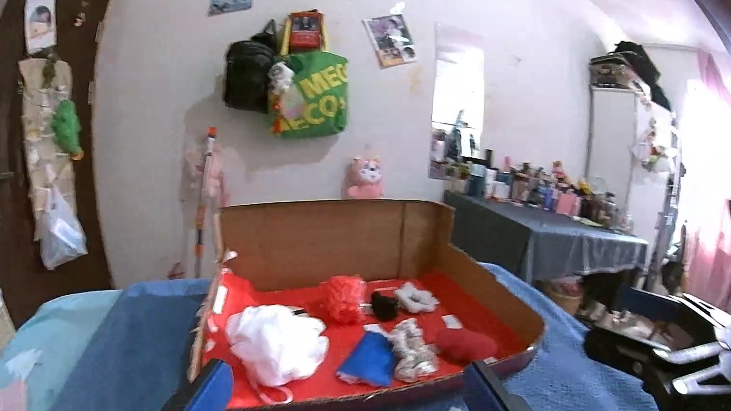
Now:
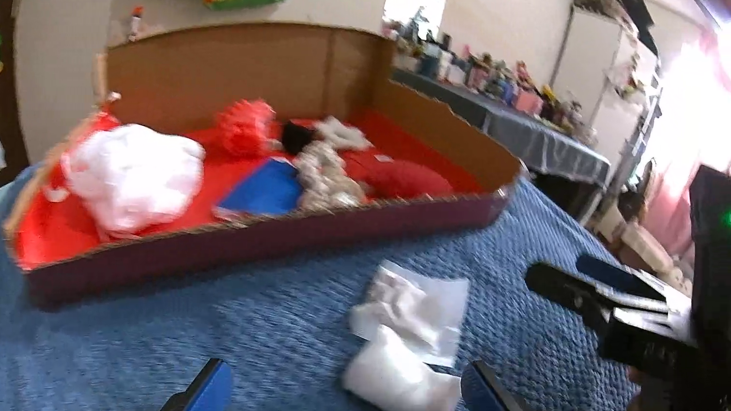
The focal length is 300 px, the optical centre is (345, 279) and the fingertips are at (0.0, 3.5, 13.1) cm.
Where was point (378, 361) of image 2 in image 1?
out of view
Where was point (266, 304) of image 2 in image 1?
out of view
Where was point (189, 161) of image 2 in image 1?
[320, 339]
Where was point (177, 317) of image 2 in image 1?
out of view
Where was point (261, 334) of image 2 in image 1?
out of view
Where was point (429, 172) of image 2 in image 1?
[481, 336]
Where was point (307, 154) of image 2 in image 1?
[397, 329]
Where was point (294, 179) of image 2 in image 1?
[390, 351]
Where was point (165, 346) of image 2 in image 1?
out of view
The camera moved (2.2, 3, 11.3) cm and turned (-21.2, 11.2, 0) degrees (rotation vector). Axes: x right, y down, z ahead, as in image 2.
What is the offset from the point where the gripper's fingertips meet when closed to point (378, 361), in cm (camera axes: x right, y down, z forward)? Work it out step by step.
Same point in image 1: out of view, so can't triangulate
Depth: about 12.0 cm
Right of the camera = (x - centre x) * depth / focal length = (378 - 345) * 12.0 / 300 = 1.3 cm
Down from the camera = (y - centre y) * depth / focal length = (361 - 279) * 12.0 / 300 = 3.3 cm
From the fingertips = (right, down, depth) - fingertips = (1.3, 3.3, 12.0) - (0.0, 3.5, 13.1) = (1.3, -0.2, -1.1) cm
Between the fingers? yes
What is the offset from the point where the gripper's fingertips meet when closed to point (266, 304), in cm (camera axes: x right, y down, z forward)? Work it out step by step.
Same point in image 1: out of view, so can't triangulate
Depth: about 15.3 cm
Right of the camera = (x - centre x) * depth / focal length = (266 - 345) * 15.3 / 300 = -4.0 cm
Down from the camera = (y - centre y) * depth / focal length = (304 - 279) * 15.3 / 300 = 1.3 cm
From the fingertips = (right, down, depth) - fingertips = (-4.0, 1.3, 15.3) - (0.0, 3.5, 13.1) = (-4.0, -2.2, 2.2) cm
Between the fingers? no
